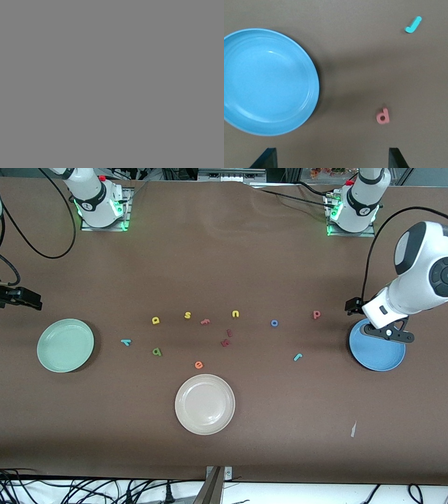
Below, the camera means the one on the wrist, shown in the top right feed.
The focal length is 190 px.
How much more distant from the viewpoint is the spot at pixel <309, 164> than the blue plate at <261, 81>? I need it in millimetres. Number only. 59
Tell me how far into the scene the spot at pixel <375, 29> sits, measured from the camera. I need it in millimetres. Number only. 329
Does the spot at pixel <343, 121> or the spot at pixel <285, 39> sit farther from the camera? spot at pixel <343, 121>
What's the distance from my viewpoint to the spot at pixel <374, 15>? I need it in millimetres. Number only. 322
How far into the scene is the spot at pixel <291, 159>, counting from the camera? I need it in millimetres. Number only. 411
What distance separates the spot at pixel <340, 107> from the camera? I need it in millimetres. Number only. 374
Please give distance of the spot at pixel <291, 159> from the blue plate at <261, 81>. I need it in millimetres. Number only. 180
